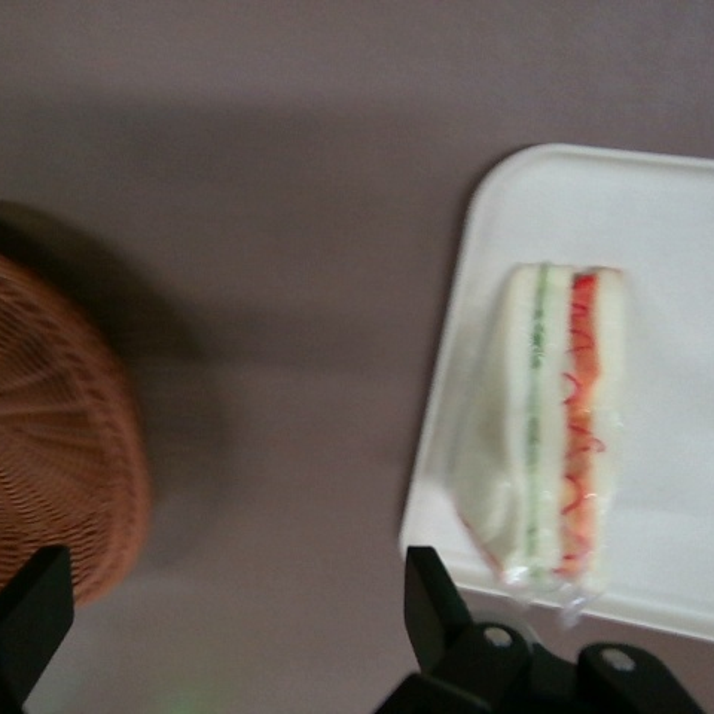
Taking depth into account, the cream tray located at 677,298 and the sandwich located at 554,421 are 9 cm apart.
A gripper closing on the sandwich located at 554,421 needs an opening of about 8 cm.
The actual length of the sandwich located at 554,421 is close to 16 cm.
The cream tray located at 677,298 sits 27 cm from the camera.
